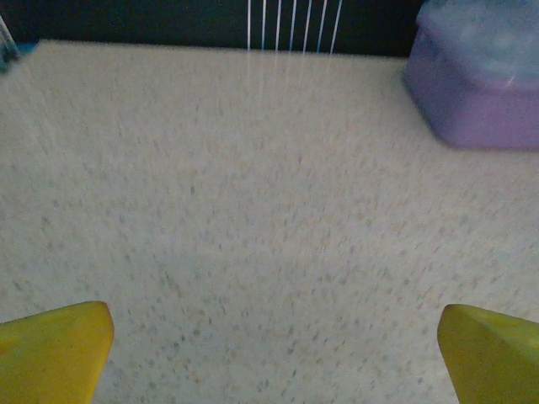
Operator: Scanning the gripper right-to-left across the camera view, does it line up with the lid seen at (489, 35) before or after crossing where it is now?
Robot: before
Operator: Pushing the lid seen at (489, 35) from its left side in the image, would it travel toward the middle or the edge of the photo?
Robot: the edge
